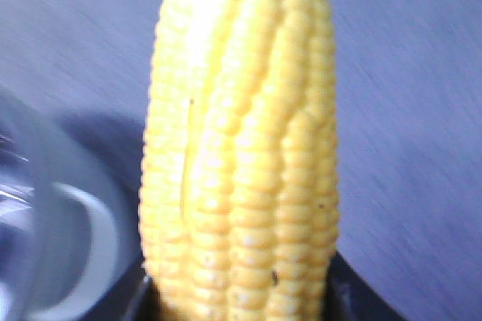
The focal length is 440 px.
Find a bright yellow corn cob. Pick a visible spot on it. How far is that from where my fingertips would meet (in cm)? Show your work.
Where the fingertips would meet: at (229, 274), depth ≈ 11.7 cm
Bright yellow corn cob: at (238, 196), depth ≈ 8.3 cm
Forward = object depth - fingertip depth = 8.3 - 11.7 = -3.4 cm
Right of the fingertips ≈ 0.1 cm
Down from the fingertips ≈ -2.4 cm
Distance = √(forward² + right² + down²) = √((-3.4)² + 0.1² + (-2.4)²) = 4.2 cm
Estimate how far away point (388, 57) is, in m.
0.380
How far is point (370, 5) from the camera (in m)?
0.406
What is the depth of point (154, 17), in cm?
47.0
